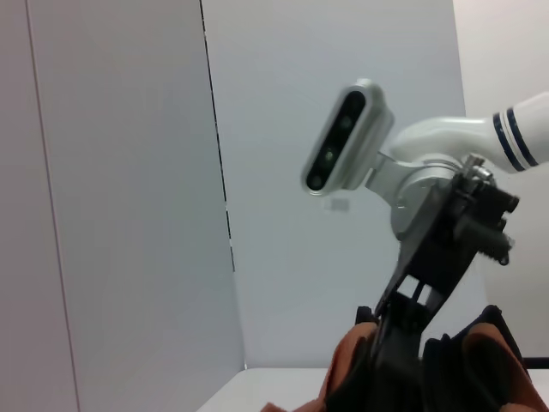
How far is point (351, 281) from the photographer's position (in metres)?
0.846

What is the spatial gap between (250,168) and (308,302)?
0.805 ft

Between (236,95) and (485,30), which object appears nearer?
(236,95)

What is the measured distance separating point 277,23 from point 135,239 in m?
0.438

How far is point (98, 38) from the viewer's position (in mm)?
622

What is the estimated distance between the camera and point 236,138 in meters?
0.892

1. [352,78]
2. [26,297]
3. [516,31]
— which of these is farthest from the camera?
[516,31]

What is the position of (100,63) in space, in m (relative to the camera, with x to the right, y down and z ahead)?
(-0.197, -0.171, 0.619)

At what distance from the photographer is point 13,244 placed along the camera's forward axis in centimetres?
47.0

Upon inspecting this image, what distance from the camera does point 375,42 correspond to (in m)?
0.809

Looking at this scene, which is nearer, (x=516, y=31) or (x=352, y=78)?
(x=352, y=78)

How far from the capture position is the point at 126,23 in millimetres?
680

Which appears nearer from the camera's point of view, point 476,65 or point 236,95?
point 236,95

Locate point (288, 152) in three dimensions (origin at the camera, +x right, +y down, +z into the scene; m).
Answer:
(0.033, -0.093, 0.864)

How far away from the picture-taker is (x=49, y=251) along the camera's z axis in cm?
50.9

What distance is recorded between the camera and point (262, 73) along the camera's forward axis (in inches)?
34.24

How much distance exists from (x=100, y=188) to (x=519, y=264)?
4.460ft

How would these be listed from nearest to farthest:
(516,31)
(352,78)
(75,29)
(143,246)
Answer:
1. (75,29)
2. (143,246)
3. (352,78)
4. (516,31)

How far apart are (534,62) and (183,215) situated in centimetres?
137.9

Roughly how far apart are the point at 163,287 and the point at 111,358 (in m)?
0.131

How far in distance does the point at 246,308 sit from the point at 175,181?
0.282 m

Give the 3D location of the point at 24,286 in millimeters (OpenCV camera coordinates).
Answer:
(-220, 70, 476)

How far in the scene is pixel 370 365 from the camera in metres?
0.283
